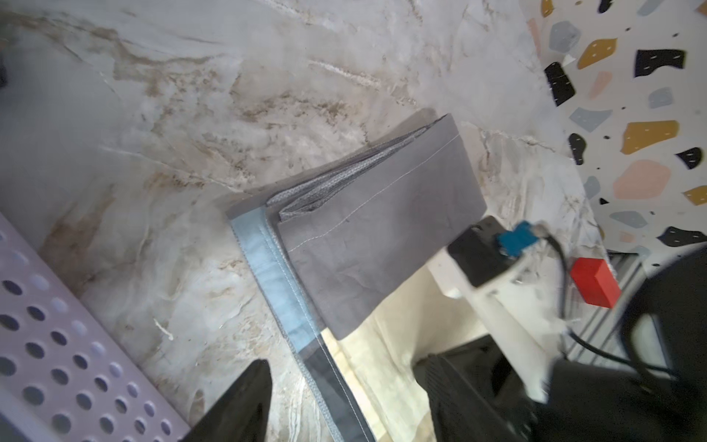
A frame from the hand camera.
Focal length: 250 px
How far ahead, along the approach direction, is the red block from the gripper fingers? Answer in a sentence. Only counting the approach direction, the red block is forward of the fingertip plane by 18.9 centimetres.
The red block, relative to the gripper: left side or right side? Answer in a sentence. With the gripper as reference, the red block sits to the right.
